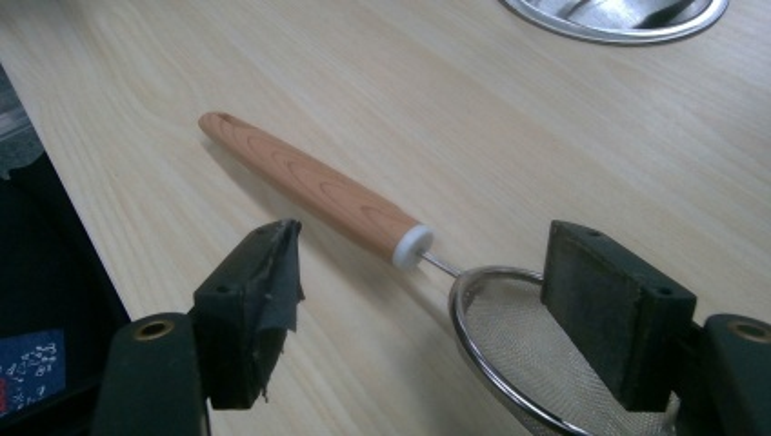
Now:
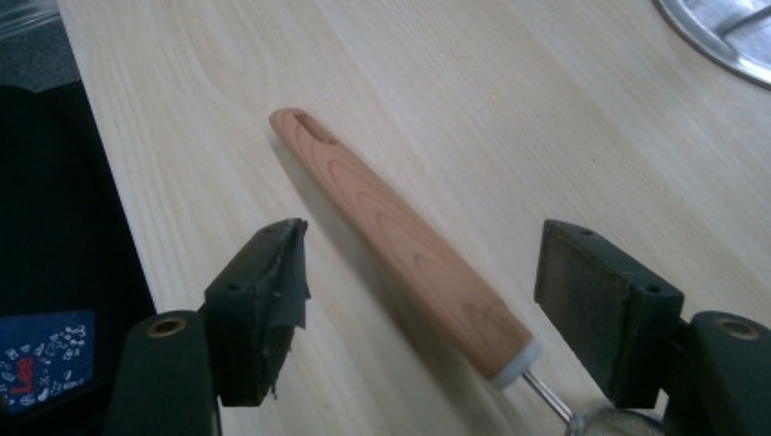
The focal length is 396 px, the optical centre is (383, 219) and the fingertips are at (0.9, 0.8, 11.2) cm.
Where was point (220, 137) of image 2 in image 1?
[160, 149]
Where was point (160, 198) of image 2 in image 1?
[112, 203]
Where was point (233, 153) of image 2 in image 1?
[172, 159]
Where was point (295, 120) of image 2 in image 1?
[218, 118]
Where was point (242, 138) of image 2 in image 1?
[179, 147]
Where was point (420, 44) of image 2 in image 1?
[320, 56]
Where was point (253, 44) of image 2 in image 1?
[182, 78]
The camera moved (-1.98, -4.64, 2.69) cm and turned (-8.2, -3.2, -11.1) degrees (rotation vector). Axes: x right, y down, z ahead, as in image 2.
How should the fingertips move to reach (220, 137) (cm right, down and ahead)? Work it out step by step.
Same point in image 1: (160, 149)
Lens distortion: small
Without the rotation = (160, 149) rotated by (8.2, 3.2, 11.1) degrees = (202, 51)
Shift in y = 51 - 137 = -86 px
Pixels from centre = 51 - 219 = -168 px
Depth = (focal length · move down - pixels from centre · move ahead) / shift = (396 · (-4.64) - (-168) · 2.69) / (-86) = (-1837.44 - (-451.92)) / (-86) = -1385.52 / (-86) = 16.1 cm
Right of the camera = (x - centre x) · depth / focal length = (220 - 383) · 16.1 / 396 = -6.6 cm
Down from the camera = (y - centre y) · depth / focal length = (137 - 219) · 16.1 / 396 = -3.3 cm
From the fingertips = (right, down, depth) - fingertips = (-6.6, -3.3, 16.1) - (0.9, 0.8, 11.2) = (-7.5, -4.1, 4.9) cm
Is that point where the fingertips would close? no
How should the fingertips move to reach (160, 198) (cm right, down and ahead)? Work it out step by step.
Same point in image 1: (112, 203)
Lens distortion: small
Without the rotation = (112, 203) rotated by (8.2, 3.2, 11.1) degrees = (150, 98)
Shift in y = 98 - 198 = -100 px
Pixels from centre = 98 - 219 = -121 px
Depth = (focal length · move down - pixels from centre · move ahead) / shift = (396 · (-4.64) - (-121) · 2.69) / (-100) = (-1837.44 - (-325.49)) / (-100) = -1511.95 / (-100) = 15.1 cm
Right of the camera = (x - centre x) · depth / focal length = (160 - 383) · 15.1 / 396 = -8.5 cm
Down from the camera = (y - centre y) · depth / focal length = (198 - 219) · 15.1 / 396 = -0.8 cm
From the fingertips = (right, down, depth) - fingertips = (-8.5, -0.8, 15.1) - (0.9, 0.8, 11.2) = (-9.4, -1.6, 3.9) cm
Is that point where the fingertips would close? no
